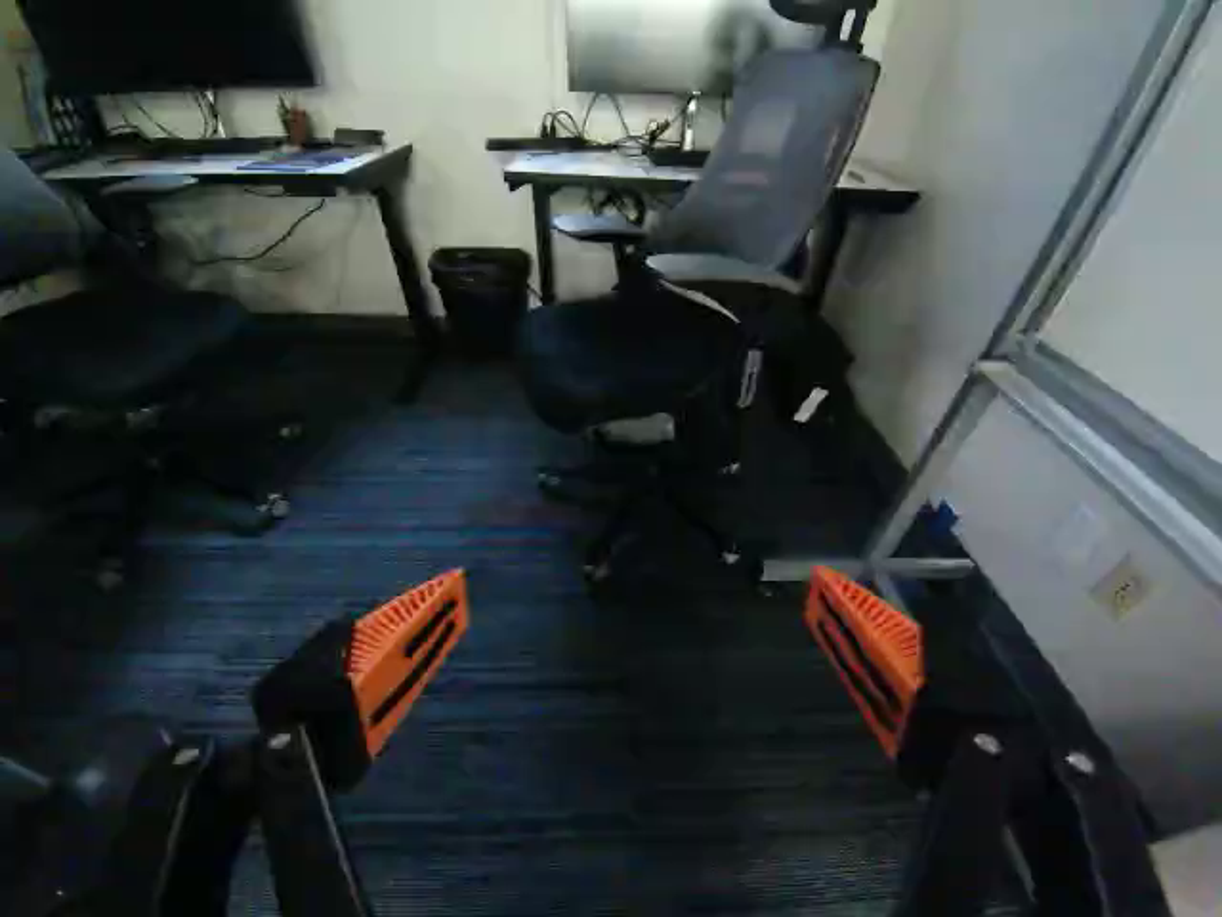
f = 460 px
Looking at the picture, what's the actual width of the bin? 32 cm
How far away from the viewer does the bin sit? 174 cm
